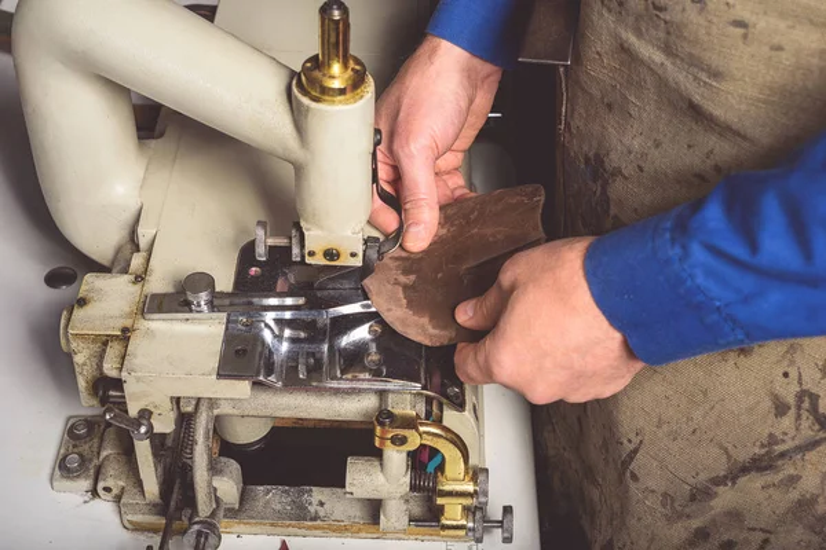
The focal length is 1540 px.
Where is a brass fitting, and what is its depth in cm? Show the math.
Position in the image: (453, 469)
Opposite edges: (390, 410), (471, 513)
Span in pixels = sqrt((471 - 390)^2 + (513 - 410)^2) = 131 px
Physical span ≈ 9.6 cm
Distance = focal length * physical span / span in pixels = 1540 * 9.6 / 131 = 112.9 cm
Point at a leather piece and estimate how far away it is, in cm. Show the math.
Position in the image: (456, 264)
Opposite edges: (388, 323), (541, 187)
Span in pixels = sqrt((541 - 388)^2 + (323 - 187)^2) = 205 px
Physical span ≈ 14.9 cm
Distance = focal length * physical span / span in pixels = 1540 * 14.9 / 205 = 111.9 cm
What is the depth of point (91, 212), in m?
1.157
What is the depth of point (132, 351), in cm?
105.7
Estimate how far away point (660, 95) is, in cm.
106.0
